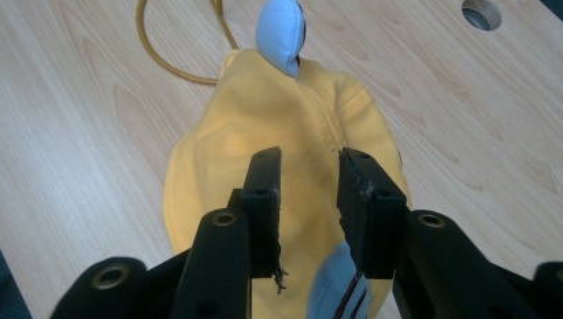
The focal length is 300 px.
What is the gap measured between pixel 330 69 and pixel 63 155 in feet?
0.82

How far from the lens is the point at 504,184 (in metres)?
0.28

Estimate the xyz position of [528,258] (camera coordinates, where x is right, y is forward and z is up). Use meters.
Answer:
(0.219, 0.264, -0.088)

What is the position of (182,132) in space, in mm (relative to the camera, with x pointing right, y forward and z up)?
(-86, 259, 24)

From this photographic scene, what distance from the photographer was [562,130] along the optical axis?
0.31m

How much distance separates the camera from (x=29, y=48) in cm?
26.3

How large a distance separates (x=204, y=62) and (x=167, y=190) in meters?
0.13

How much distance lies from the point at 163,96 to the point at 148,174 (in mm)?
73

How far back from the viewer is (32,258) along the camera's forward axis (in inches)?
8.43

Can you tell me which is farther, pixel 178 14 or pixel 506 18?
pixel 506 18

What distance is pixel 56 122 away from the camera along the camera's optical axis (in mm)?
247

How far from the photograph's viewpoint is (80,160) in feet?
0.79

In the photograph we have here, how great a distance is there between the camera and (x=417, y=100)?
0.984 ft

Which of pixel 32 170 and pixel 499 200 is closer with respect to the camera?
pixel 32 170

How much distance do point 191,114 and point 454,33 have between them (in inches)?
11.91

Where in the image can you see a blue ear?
(281,33)

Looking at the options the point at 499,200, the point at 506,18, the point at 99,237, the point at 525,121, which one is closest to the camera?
the point at 99,237

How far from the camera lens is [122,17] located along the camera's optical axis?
28.6 centimetres
